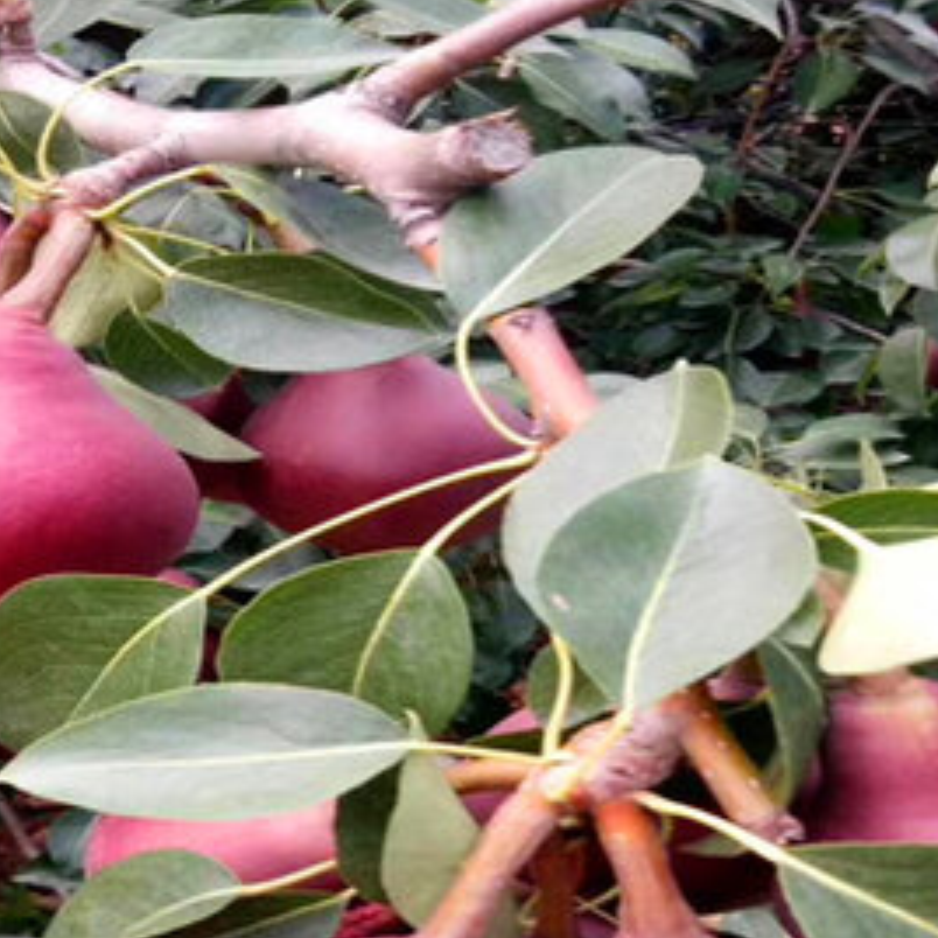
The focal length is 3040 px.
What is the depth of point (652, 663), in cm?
47.0
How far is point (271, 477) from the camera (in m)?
0.66
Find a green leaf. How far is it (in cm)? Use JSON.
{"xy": [215, 754], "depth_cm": 51.1}
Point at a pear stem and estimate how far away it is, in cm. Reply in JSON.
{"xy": [645, 883], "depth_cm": 48.0}
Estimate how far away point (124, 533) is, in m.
0.59
